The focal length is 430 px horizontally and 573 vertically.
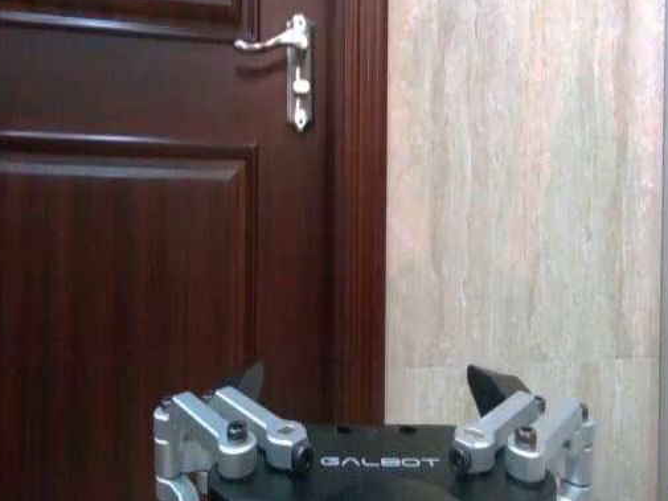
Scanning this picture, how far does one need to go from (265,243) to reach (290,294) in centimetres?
7.6

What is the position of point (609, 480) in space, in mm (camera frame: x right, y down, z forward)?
(460, 288, 718)

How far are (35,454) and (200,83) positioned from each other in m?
0.496

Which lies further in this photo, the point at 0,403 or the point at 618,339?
the point at 618,339

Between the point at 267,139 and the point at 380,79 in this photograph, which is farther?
the point at 267,139

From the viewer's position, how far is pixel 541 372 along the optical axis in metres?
0.694

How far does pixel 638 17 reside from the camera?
705 mm

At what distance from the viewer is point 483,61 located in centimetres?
66.7

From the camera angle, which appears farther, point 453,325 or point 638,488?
point 638,488

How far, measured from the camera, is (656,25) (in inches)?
27.95

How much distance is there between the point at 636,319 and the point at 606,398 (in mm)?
114

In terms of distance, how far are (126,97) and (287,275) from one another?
32.9 cm

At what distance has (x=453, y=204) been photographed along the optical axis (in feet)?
2.180

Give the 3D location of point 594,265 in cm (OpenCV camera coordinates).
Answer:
(43.3, 1.8, 70.6)

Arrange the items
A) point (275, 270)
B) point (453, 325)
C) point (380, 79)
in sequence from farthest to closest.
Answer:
point (275, 270) > point (453, 325) > point (380, 79)

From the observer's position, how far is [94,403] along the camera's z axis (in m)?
0.687

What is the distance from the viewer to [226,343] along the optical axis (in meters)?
0.718

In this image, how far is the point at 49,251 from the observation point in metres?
0.668

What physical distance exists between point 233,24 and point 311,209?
0.850 ft

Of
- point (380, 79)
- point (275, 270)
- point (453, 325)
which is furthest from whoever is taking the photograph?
point (275, 270)

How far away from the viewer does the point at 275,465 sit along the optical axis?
0.455 feet

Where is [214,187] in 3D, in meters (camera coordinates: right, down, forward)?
(-0.192, -0.077, 0.705)

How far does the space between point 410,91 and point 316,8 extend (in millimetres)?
206
